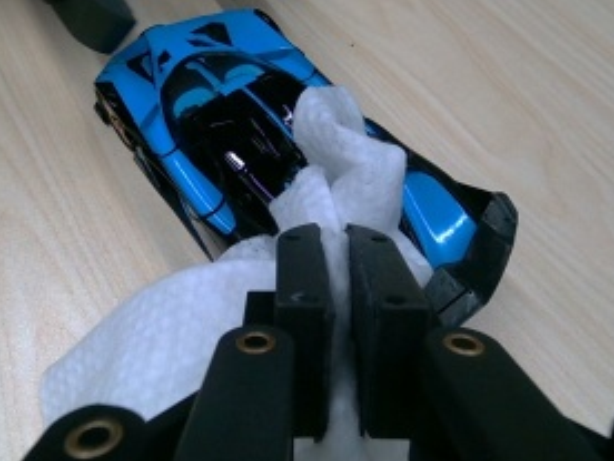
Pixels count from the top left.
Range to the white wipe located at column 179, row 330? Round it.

0.09 m

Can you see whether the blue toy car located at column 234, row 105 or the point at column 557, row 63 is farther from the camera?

The point at column 557, row 63

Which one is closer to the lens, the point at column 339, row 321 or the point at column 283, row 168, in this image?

The point at column 339, row 321

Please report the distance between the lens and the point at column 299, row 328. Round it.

0.07 m

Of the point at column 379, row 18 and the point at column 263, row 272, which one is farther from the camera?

The point at column 379, row 18

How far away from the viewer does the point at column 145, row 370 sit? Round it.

0.08 m

